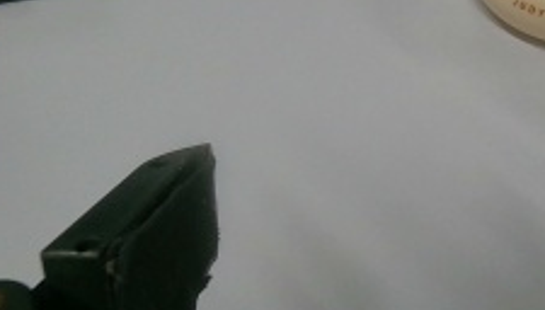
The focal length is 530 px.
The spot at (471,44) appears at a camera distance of 8.9 inches.
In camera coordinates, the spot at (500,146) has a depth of 7.5 inches.
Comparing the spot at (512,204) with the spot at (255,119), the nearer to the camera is the spot at (512,204).
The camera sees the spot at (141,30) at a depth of 10.8 inches.
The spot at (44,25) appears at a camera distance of 11.5 inches.
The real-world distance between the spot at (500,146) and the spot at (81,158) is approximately 6.6 inches.
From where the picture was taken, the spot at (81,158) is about 9.0 inches away.
